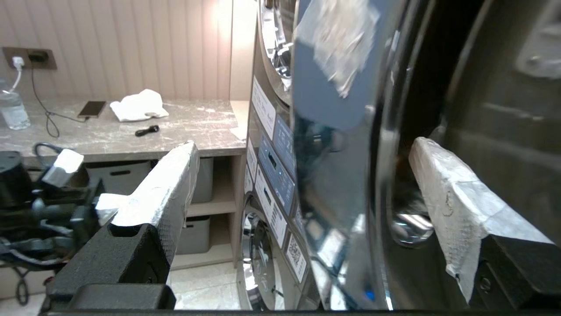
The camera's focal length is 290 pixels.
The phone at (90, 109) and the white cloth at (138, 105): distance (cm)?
About 23.8 centimeters apart.
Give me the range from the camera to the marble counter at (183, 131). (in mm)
1260 millimeters, roughly.
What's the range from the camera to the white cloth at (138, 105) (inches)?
That's 49.8 inches.
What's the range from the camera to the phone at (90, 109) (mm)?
Around 1294 millimeters.
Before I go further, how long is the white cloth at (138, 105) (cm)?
close to 20.8 centimeters
